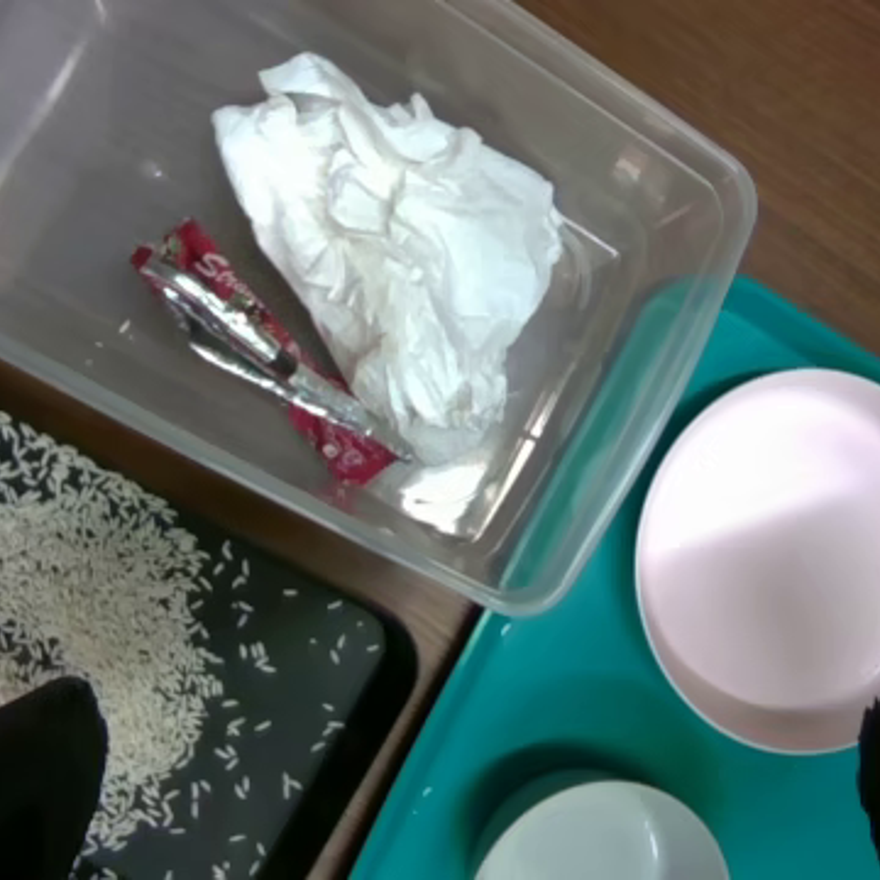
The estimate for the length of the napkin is 0.154m.
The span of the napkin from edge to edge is 0.109m.
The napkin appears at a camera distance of 0.318m.
